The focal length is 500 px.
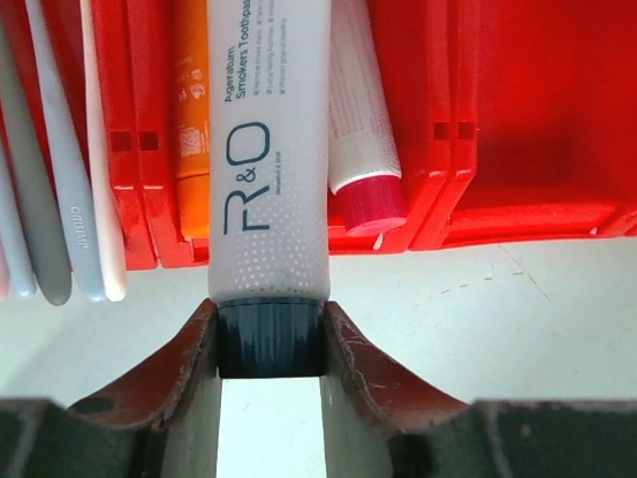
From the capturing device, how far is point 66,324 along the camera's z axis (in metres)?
0.252

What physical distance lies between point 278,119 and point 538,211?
16.6 cm

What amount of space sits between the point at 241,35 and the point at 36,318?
0.632ft

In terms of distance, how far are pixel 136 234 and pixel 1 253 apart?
0.175ft

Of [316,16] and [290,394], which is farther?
[290,394]

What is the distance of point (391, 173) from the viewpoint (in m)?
0.209

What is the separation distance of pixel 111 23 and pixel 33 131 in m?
0.066

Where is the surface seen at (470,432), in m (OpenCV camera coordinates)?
(0.010, 0.013, 0.034)

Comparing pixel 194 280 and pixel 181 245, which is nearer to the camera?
pixel 181 245

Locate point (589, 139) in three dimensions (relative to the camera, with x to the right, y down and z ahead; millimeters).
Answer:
(145, -53, 279)

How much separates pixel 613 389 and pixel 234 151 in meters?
0.312

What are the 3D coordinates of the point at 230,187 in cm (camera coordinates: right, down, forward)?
(-2.3, -1.4, 13.0)

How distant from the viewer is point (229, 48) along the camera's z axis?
14.2 centimetres

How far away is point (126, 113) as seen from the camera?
0.171m

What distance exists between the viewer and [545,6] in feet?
0.916

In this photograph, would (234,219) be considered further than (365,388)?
Yes

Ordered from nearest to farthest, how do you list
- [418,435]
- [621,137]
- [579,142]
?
[418,435], [621,137], [579,142]

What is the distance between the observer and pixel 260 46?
0.459 feet

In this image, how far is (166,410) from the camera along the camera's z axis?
6.9 cm

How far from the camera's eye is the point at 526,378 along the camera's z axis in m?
0.313

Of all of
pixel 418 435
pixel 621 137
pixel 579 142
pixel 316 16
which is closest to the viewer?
pixel 418 435

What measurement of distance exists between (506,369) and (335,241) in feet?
0.489

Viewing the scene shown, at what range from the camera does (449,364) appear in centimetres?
30.1
